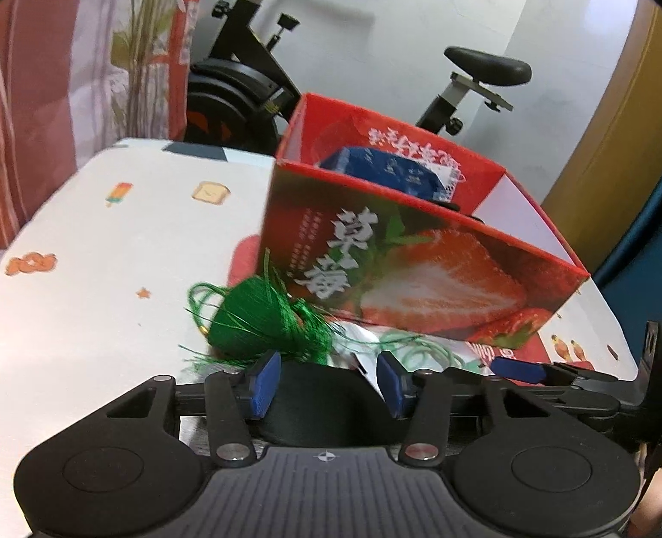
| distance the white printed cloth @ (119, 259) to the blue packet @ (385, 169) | 10.8 inches |
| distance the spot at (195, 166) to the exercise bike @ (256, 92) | 17.0 inches |
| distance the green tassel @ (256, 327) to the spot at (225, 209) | 7.6 inches |
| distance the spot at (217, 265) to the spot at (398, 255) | 6.3 inches |
